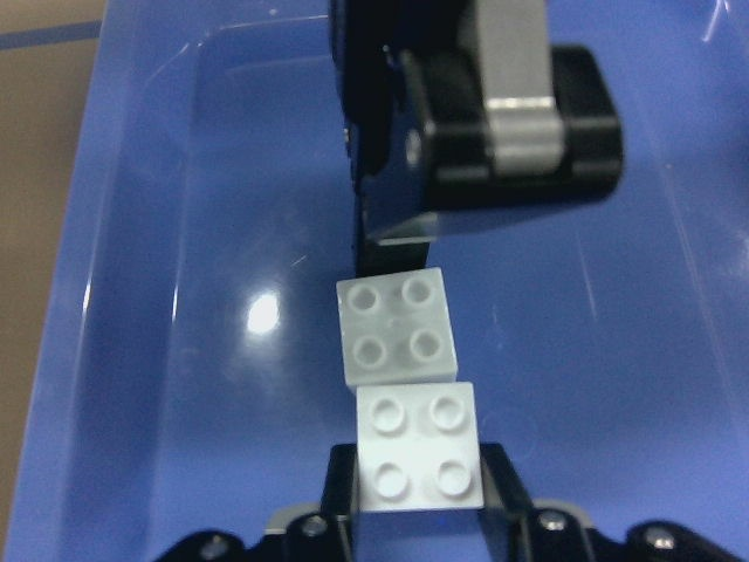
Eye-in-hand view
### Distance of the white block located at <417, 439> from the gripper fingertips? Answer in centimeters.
2.3

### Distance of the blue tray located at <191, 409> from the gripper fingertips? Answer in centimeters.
7.4

